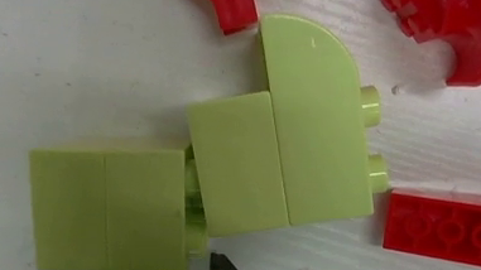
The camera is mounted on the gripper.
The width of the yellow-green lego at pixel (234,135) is 1.9 centimetres.
